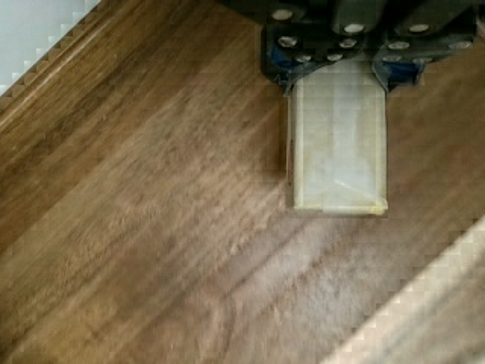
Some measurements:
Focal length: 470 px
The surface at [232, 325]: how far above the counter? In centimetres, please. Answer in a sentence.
Its height is 0.0 cm.
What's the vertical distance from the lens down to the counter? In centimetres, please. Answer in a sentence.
It's 26.3 cm up.
